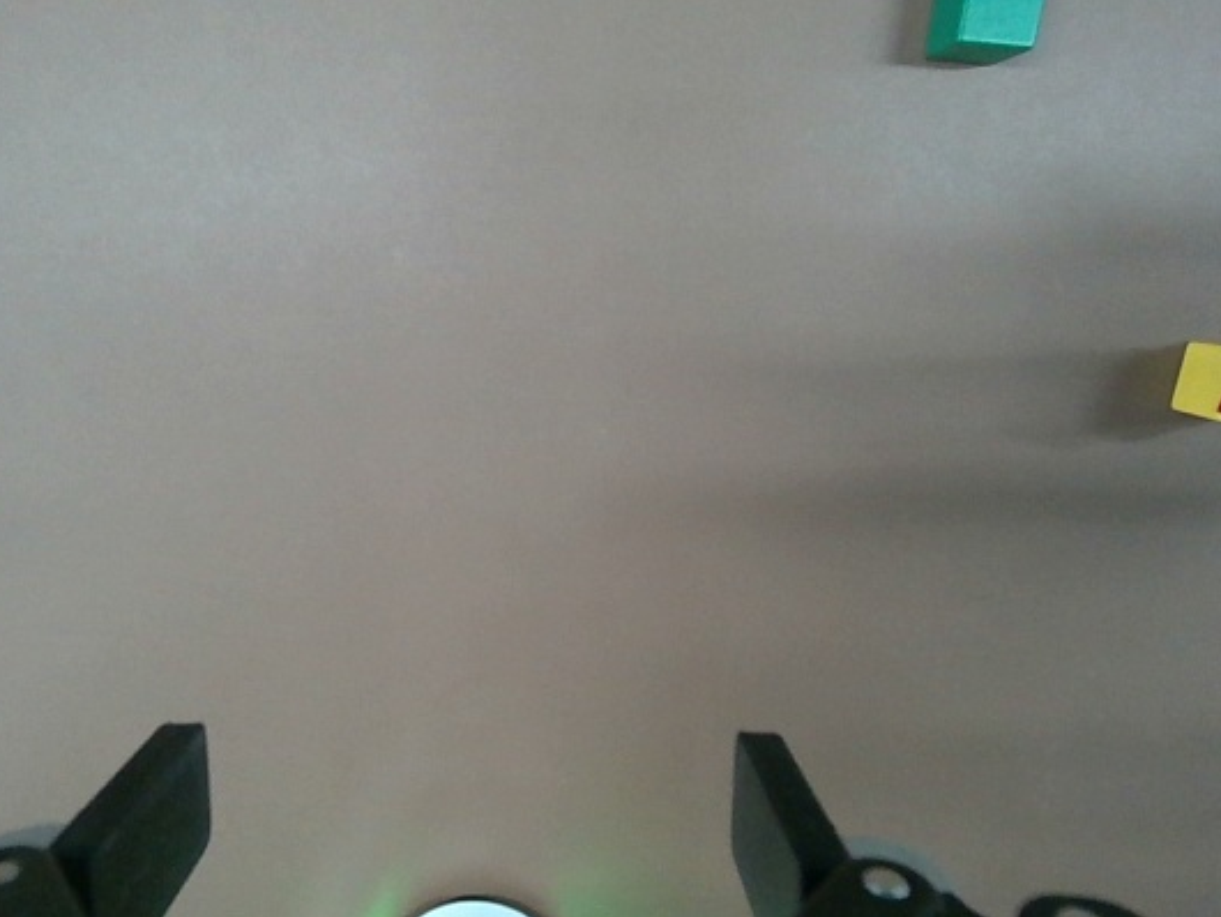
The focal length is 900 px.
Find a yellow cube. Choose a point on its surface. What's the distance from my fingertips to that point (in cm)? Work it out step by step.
Where the fingertips would meet: at (471, 787), depth ≈ 16.4 cm
Yellow cube: at (1208, 365), depth ≈ 61.7 cm
Ahead = object depth − fingertip depth = 61.7 − 16.4 = 45.3 cm
Right of the fingertips ≈ 48.5 cm
Down from the fingertips ≈ -12.1 cm
Distance = √(ahead² + right² + down²) = √(45.3² + 48.5² + (-12.1)²) = 67.5 cm
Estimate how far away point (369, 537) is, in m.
0.679
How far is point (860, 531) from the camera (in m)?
0.668
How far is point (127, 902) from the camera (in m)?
0.123
